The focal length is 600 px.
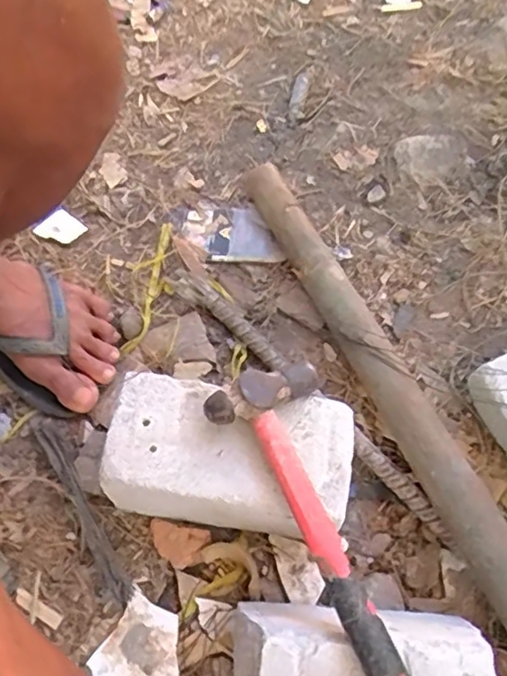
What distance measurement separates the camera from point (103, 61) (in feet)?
0.845

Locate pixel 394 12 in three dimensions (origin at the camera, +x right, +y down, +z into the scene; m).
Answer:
(0.199, -0.462, 0.867)

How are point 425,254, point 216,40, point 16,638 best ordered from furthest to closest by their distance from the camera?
point 216,40 → point 425,254 → point 16,638

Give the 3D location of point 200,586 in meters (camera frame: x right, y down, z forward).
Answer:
(-0.047, 0.219, 0.529)

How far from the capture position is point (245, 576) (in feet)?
1.745

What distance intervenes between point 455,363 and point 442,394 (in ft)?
0.135

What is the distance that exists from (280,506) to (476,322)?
0.323 m

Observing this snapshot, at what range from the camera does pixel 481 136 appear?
75.7 centimetres

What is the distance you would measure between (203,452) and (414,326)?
0.295 meters

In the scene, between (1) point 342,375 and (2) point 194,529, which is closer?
(2) point 194,529

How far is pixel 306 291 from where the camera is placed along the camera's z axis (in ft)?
2.105

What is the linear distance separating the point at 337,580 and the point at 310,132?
0.545 meters

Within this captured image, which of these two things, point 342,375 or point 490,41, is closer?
point 342,375

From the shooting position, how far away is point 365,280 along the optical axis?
26.54 inches

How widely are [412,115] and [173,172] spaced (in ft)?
1.012

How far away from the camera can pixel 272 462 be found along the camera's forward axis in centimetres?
46.2

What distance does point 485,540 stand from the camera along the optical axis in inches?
19.09

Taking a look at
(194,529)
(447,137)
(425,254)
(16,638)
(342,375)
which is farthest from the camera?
(447,137)

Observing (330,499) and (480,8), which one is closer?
(330,499)

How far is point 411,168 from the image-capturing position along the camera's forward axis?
2.377 feet

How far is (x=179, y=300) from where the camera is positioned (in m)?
0.653

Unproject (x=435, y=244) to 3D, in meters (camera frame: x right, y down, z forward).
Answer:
(0.204, -0.105, 0.689)

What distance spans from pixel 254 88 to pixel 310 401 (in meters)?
0.486
